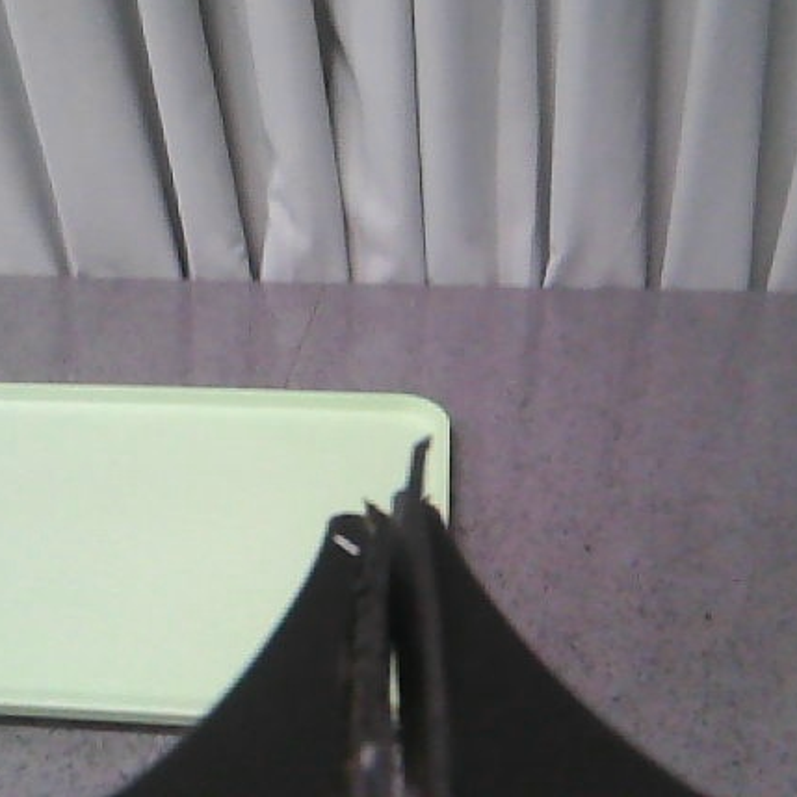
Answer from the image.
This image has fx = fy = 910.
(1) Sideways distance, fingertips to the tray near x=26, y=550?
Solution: Left 7.0 inches
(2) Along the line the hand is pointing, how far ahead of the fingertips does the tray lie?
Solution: 11.6 inches
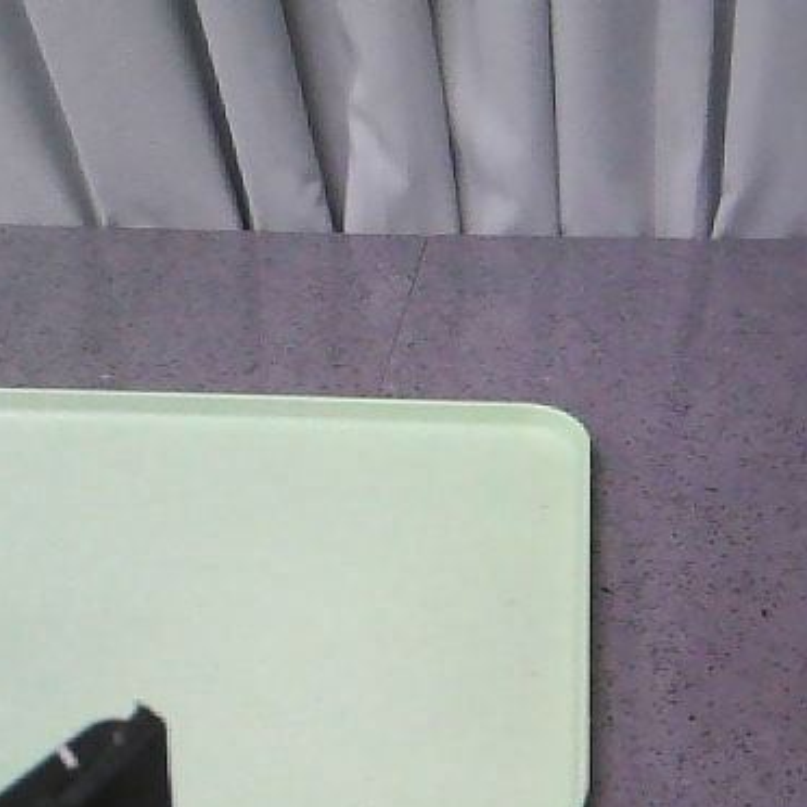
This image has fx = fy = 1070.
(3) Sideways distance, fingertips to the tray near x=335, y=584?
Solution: Left 2.8 inches
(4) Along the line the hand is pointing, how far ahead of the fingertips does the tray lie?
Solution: 12.0 inches
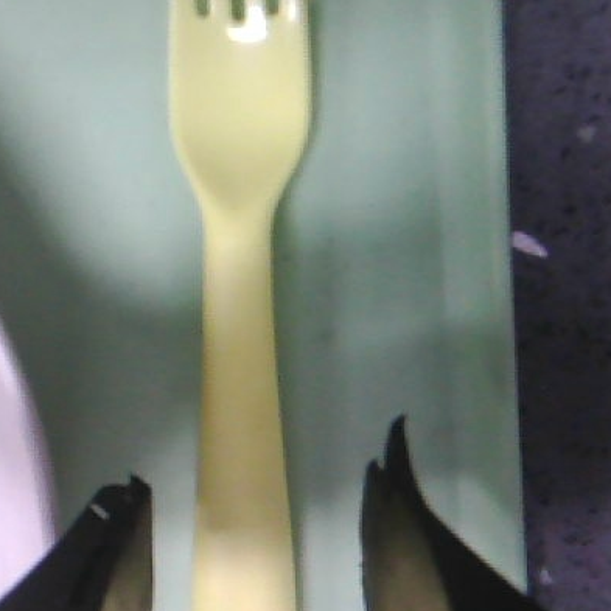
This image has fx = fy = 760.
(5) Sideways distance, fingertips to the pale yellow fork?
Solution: Left 0.1 inches
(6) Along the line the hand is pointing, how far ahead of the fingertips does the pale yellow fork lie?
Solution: 1.7 inches
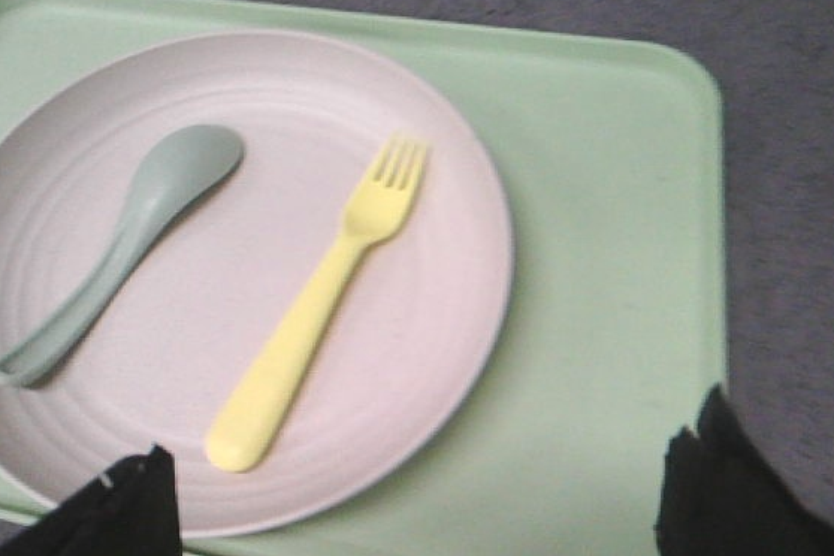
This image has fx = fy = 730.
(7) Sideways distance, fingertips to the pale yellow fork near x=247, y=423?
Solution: Left 2.3 inches
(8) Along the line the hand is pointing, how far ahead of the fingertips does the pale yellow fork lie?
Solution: 5.4 inches
